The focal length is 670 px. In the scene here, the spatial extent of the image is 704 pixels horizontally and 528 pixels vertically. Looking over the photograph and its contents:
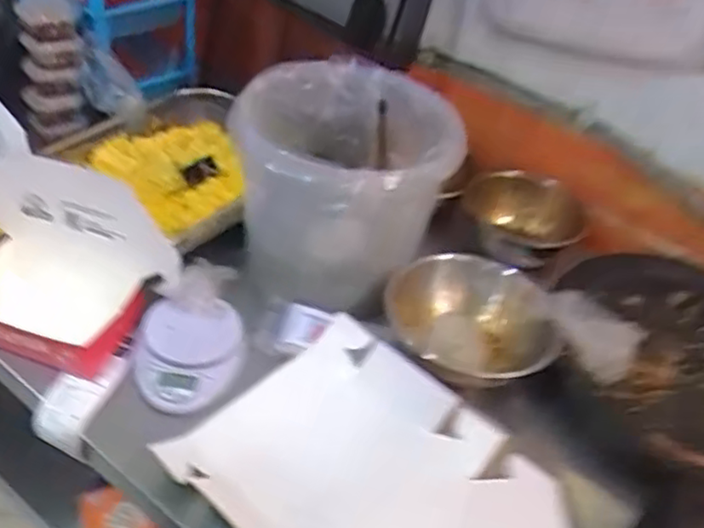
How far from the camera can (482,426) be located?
2.258ft

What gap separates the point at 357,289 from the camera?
817 mm

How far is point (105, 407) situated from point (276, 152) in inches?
12.56

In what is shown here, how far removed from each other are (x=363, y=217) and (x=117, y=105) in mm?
537

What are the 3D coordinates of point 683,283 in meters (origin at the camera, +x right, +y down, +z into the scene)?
(0.436, 0.025, 0.913)

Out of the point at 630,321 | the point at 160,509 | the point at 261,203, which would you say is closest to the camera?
the point at 160,509

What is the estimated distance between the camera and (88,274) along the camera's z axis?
77.3cm

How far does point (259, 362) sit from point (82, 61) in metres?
0.561

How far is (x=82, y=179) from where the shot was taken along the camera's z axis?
73.1cm

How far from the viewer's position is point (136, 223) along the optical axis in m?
0.712

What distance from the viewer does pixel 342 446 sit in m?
0.707

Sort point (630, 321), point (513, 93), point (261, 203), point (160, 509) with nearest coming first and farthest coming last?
1. point (160, 509)
2. point (261, 203)
3. point (630, 321)
4. point (513, 93)

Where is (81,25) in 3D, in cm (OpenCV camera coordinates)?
(-40.6, -35.9, 97.7)

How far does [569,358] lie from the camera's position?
0.772 metres

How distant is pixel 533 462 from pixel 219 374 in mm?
338

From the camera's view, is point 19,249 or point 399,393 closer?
point 399,393

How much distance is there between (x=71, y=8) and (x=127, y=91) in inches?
5.48

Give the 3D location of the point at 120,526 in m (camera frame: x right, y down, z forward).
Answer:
(-0.437, 0.496, 1.233)

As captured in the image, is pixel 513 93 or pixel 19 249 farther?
pixel 513 93

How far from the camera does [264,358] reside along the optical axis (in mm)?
762

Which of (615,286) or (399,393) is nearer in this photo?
(399,393)

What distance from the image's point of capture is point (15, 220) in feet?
2.600

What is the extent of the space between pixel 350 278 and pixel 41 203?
1.235 feet
